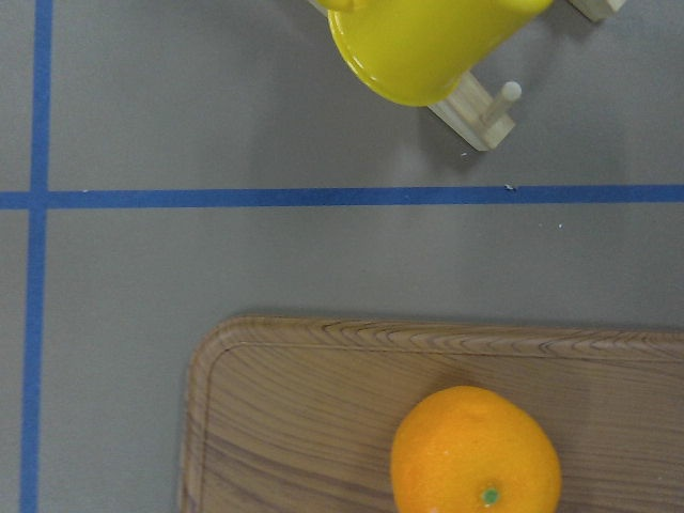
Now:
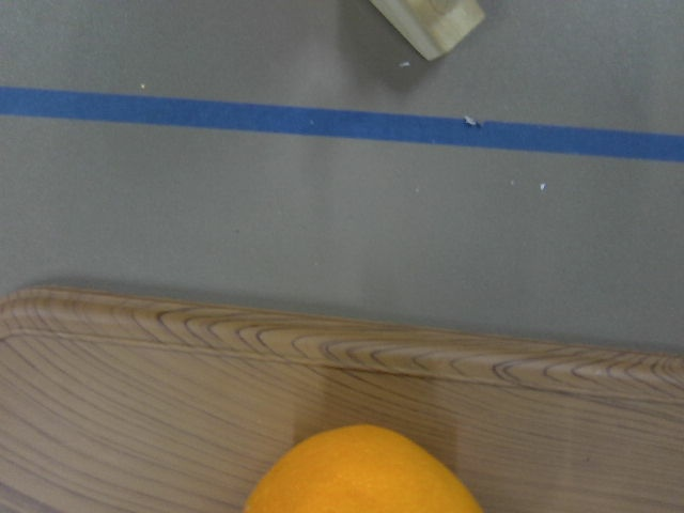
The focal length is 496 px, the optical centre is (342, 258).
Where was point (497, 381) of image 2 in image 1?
[542, 354]
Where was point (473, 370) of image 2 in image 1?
[526, 348]
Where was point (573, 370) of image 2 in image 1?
[591, 344]
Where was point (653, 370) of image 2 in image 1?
[644, 341]
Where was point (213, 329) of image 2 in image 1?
[359, 334]
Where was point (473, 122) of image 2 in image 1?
[511, 187]
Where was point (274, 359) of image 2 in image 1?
[398, 350]
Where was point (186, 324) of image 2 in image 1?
[342, 332]
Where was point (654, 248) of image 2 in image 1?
[638, 261]
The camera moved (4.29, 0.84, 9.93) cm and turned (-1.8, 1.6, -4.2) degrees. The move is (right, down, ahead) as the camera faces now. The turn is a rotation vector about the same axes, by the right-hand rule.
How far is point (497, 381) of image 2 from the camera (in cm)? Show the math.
Same point in image 1: (542, 354)
Lens distortion: small
With the camera's turn undone = (542, 354) rotated by (1.8, -1.6, 4.2) degrees = (518, 351)
Parallax in y = 351 - 381 = -30 px
Pixels from centre = 351 - 258 = 93 px
Depth = (focal length * move down - pixels from centre * move ahead) / parallax = (496 * 0.84 - 93 * 9.93) / (-30) = (416.64 - 923.49) / (-30) = -506.85 / (-30) = 16.9 cm
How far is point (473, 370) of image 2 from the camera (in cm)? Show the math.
Same point in image 1: (526, 348)
Lens distortion: small
With the camera's turn undone = (526, 348) rotated by (1.8, -1.6, 4.2) degrees = (503, 344)
Parallax in x = 503 - 473 = 30 px
Pixels from centre = 503 - 342 = 161 px
Depth = (focal length * move right - pixels from centre * move ahead) / parallax = (496 * 4.29 - 161 * 9.93) / 30 = (2127.84 - 1598.73) / 30 = 529.11 / 30 = 17.6 cm
